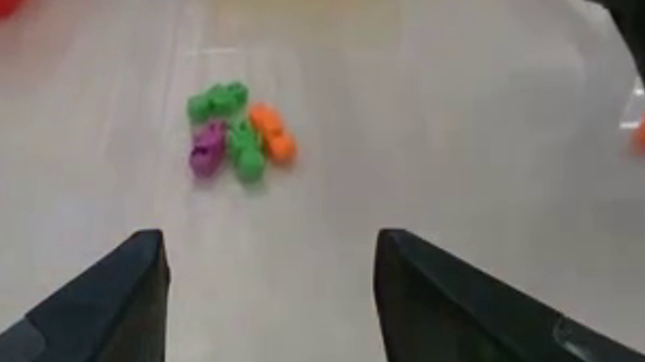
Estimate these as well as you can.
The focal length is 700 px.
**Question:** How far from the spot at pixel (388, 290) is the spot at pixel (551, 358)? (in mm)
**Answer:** My estimate is 34 mm.

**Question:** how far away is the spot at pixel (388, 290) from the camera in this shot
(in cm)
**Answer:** I'd estimate 10.2 cm.

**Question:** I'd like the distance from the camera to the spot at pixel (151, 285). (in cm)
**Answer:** It's roughly 8.8 cm from the lens.

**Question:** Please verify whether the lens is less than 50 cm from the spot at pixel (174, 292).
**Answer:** Yep.

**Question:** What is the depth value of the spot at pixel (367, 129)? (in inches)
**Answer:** Somewhere near 14.5 in.

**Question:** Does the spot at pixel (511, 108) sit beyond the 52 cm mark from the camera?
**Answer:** Nope.

